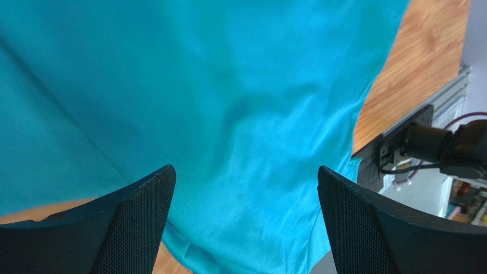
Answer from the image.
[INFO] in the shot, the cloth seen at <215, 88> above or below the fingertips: above
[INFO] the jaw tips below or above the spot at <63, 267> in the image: above
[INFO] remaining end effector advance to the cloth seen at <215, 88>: 3.6 inches
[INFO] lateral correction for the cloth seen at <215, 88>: left
